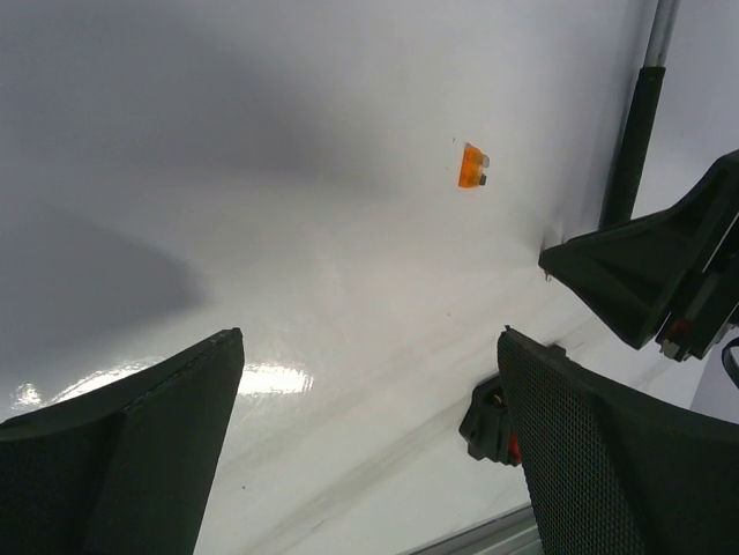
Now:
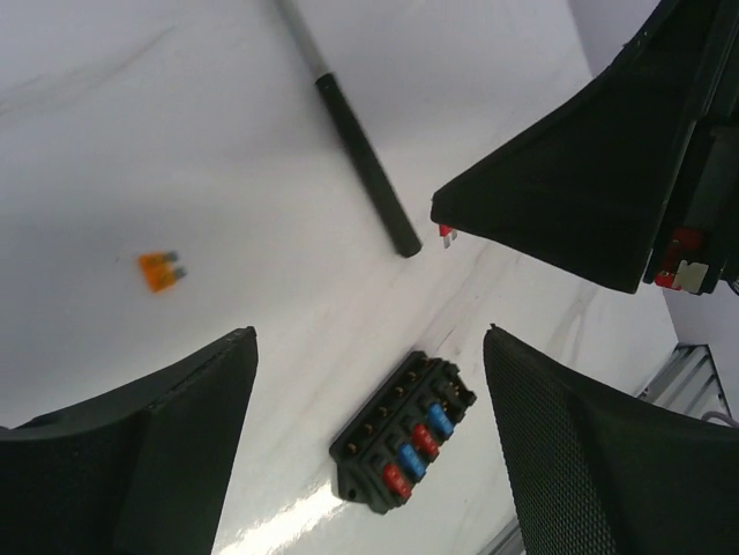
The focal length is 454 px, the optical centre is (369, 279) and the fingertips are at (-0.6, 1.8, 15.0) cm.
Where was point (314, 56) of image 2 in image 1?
[661, 45]
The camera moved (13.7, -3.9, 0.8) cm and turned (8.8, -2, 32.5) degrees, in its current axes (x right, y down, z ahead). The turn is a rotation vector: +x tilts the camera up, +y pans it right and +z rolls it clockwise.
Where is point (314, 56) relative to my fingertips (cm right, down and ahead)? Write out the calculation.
Same point in image 1: (661, 45)
Lens distortion: small
Without the rotation = (661, 45) rotated by (-8.8, 2, -32.5) degrees = (514, 9)
Parallax in x = 514 - 314 = 200 px
Pixels from centre = 514 - 369 = 145 px
Depth = (focal length * move right - pixels from centre * move ahead) / parallax = (454 * 13.7 - 145 * 0.8) / 200 = (6219.8 - 116) / 200 = 6103.8 / 200 = 30.5 cm
Right of the camera = (x - centre x) * depth / focal length = (314 - 369) * 30.5 / 454 = -3.7 cm
Down from the camera = (y - centre y) * depth / focal length = (56 - 279) * 30.5 / 454 = -15.0 cm
From the fingertips = (right, down, depth) - fingertips = (-3.7, -15.0, 30.5) - (-0.6, 1.8, 15.0) = (-3.1, -16.8, 15.5) cm
Between the fingers? no
